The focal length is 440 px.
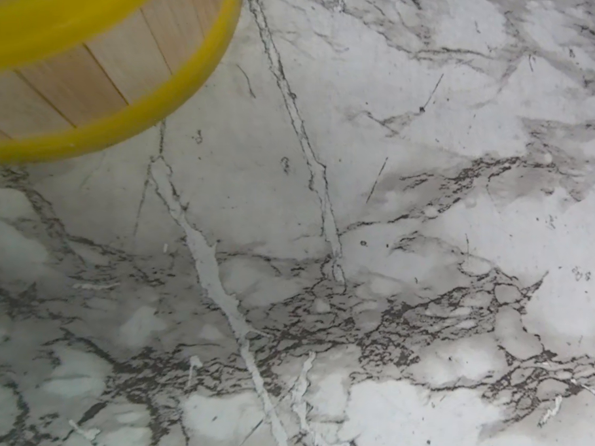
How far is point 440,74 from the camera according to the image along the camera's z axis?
0.654 feet

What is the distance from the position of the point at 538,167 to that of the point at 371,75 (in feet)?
0.288

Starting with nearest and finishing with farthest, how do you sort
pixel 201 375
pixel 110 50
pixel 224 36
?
pixel 110 50
pixel 201 375
pixel 224 36

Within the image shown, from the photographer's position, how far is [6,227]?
18.6 cm

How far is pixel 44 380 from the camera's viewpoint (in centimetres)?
17.4

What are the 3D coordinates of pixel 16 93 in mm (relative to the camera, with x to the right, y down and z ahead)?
(-75, -33, 152)

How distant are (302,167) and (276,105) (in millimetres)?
27

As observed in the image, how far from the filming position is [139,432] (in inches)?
6.66

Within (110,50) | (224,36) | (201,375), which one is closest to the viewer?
(110,50)

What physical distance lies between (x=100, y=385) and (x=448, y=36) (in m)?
0.197

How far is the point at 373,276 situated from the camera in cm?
18.0

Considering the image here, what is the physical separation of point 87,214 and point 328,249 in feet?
0.287

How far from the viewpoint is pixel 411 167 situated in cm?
19.0

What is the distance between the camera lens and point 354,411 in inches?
6.62

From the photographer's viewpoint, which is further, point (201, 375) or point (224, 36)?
point (224, 36)

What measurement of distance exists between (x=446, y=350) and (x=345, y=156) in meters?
0.088

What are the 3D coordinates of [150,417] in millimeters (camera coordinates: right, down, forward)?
(-49, 65, 170)

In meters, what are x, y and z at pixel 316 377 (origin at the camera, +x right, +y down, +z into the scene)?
(0.008, 0.056, 0.172)

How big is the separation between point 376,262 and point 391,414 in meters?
0.058

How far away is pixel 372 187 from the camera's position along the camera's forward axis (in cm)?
18.8

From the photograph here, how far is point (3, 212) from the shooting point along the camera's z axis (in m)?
0.187

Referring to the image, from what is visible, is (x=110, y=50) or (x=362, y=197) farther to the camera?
(x=362, y=197)
